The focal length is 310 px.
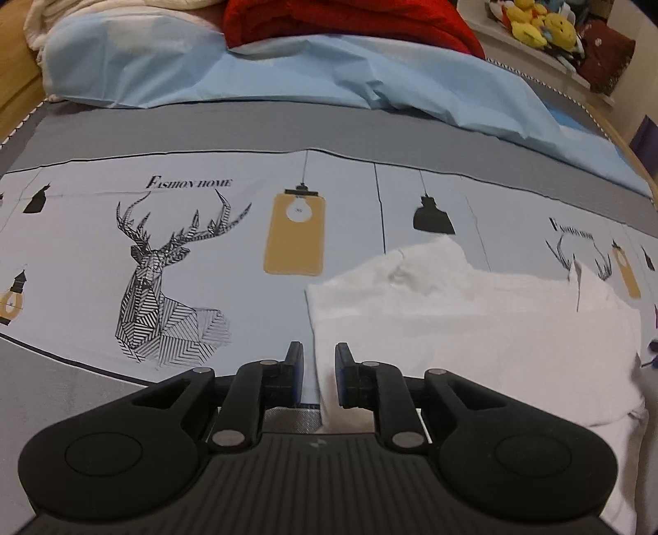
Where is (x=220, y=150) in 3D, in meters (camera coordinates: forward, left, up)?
(0.412, 0.142, 0.186)

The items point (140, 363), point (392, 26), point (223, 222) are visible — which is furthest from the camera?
point (392, 26)

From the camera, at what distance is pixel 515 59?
76.2 centimetres

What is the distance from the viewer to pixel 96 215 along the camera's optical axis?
1.127 feet

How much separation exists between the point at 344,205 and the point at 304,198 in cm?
4.8

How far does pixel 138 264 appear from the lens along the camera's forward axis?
30.7 cm

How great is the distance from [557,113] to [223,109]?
3.112ft

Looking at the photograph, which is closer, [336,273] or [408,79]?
[336,273]

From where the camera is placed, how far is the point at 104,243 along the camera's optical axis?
32.1 cm

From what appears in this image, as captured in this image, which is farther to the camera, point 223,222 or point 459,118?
point 459,118

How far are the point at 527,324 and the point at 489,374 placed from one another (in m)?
0.09

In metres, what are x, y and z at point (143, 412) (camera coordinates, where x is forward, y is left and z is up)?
(0.063, 0.044, -0.034)

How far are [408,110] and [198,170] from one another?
39.9cm

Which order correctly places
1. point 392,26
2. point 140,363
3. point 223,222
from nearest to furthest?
point 140,363, point 223,222, point 392,26

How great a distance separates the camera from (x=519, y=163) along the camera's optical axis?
461mm

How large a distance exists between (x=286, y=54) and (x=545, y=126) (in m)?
0.57

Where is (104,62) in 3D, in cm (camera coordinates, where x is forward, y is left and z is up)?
(41.5, 45.5, 45.8)

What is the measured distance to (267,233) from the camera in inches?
13.22

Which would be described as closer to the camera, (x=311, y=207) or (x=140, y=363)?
(x=140, y=363)

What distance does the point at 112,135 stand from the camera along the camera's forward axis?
1.456ft

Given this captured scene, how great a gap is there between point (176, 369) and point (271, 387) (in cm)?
20.1

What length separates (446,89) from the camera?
0.48 metres

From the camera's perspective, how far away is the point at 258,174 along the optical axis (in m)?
0.39
